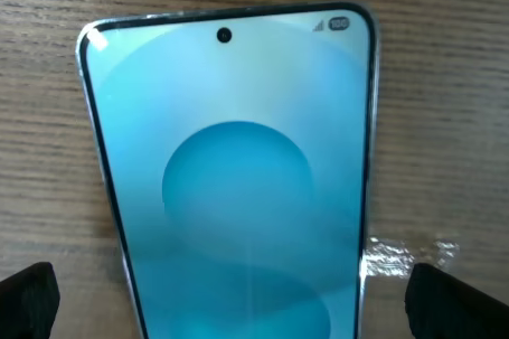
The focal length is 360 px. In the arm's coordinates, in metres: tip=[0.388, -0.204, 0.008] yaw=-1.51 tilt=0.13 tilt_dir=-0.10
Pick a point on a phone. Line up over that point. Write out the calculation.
Phone: at (232, 91)
Going straight down, the gripper lands at: (232, 262)
Offset right in the image ~ 0.000 m
Offset up in the image ~ 0.049 m
Image right, in the arm's axes = (cos(yaw), sin(yaw)) = (cos(-1.51), sin(-1.51)) = (0.061, -0.998)
Image up, in the arm's axes = (-sin(yaw), cos(yaw)) = (0.998, 0.061)
Move = offset right * image right + offset up * image up = 0.000 * (0.061, -0.998) + 0.049 * (0.998, 0.061) = (0.049, 0.003) m
New position = tip + move = (0.388, -0.204) + (0.049, 0.003) = (0.437, -0.201) m
Distance to move = sqrt(0.049**2 + 0.003**2) = 0.049 m
Lined up before moving (within 0.02 m)? 0.049 >= 0.02, so no
